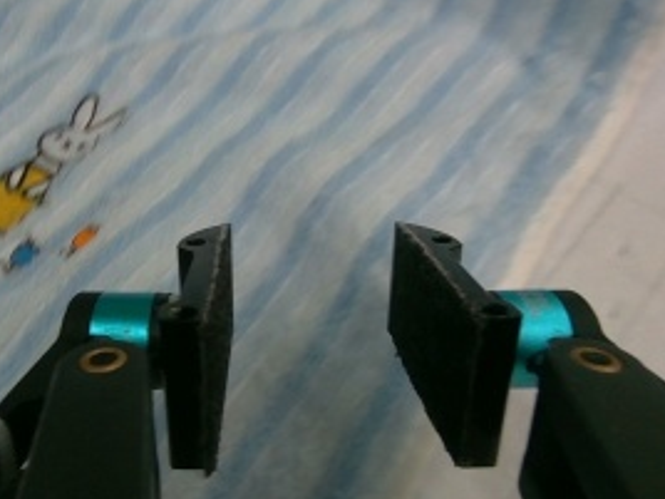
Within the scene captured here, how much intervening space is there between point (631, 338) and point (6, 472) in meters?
0.129

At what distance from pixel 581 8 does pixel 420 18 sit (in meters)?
0.053

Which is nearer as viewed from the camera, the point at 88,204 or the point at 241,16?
the point at 88,204

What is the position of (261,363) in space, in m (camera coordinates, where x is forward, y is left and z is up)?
(0.123, 0.017, -0.026)

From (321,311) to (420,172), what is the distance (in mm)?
54

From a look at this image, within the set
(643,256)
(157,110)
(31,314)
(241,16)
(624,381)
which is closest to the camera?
(624,381)

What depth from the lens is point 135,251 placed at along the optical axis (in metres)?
0.138

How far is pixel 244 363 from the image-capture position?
123mm

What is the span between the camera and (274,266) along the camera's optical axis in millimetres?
139

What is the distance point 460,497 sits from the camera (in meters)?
0.110

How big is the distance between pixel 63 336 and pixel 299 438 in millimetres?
59

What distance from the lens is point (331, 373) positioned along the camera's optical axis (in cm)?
12.3

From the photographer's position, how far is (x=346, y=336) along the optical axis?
12.9cm

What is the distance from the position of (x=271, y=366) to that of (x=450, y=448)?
0.053 metres

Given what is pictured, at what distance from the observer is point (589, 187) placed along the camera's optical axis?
6.25 inches

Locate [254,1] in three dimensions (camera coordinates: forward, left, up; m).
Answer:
(0.207, 0.031, 0.096)

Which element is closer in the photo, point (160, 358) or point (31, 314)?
point (160, 358)

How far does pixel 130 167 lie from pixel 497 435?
125mm

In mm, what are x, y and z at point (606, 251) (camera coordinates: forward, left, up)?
(146, -68, -1)

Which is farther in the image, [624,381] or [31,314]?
[31,314]

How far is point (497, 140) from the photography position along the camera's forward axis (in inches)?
6.61

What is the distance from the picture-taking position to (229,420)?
0.115 meters

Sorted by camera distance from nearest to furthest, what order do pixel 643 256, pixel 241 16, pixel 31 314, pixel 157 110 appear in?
pixel 31 314 → pixel 643 256 → pixel 157 110 → pixel 241 16
